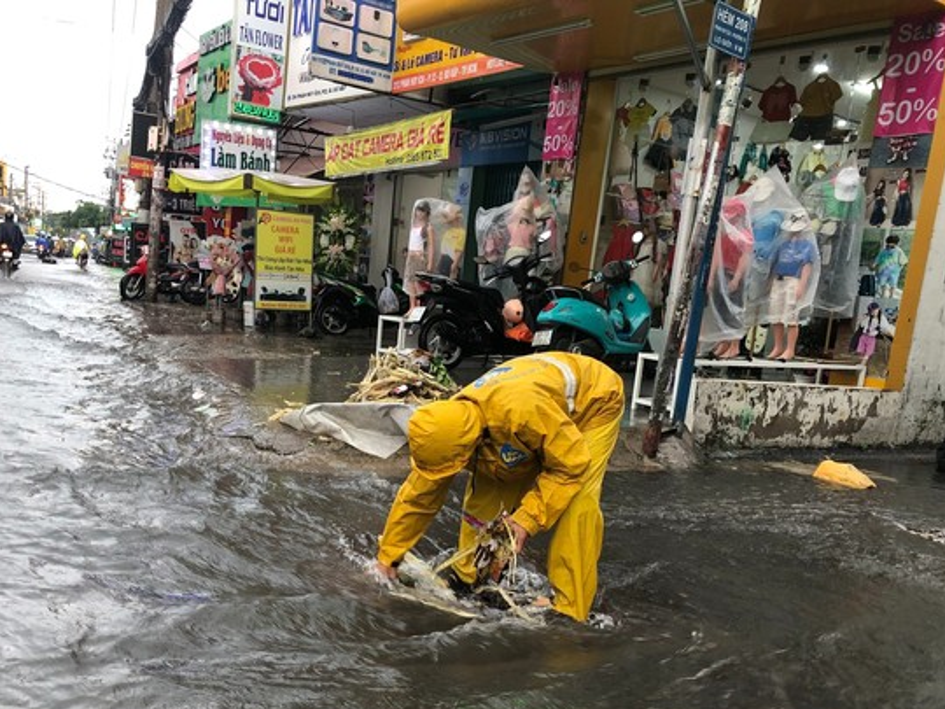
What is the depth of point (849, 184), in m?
7.469
